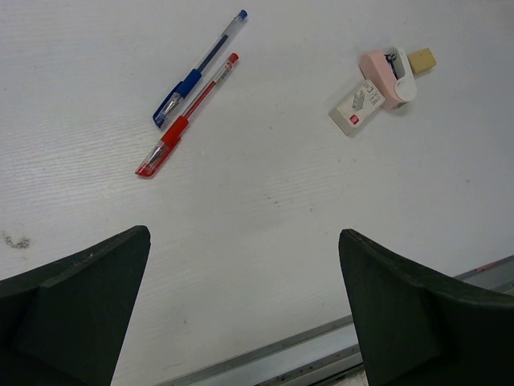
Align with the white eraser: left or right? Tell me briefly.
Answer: I'm going with right.
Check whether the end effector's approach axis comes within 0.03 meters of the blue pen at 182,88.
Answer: no
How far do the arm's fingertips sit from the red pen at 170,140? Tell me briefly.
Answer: Roughly 0.158 meters.
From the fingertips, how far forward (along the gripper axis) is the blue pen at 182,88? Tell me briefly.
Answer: I'd say 0.174 meters.
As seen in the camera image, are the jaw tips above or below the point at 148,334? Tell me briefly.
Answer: In the camera image, the jaw tips are above the point at 148,334.
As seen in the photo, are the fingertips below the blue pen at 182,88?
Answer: Yes.
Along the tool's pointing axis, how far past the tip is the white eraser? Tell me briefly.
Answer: Estimated 0.190 meters.
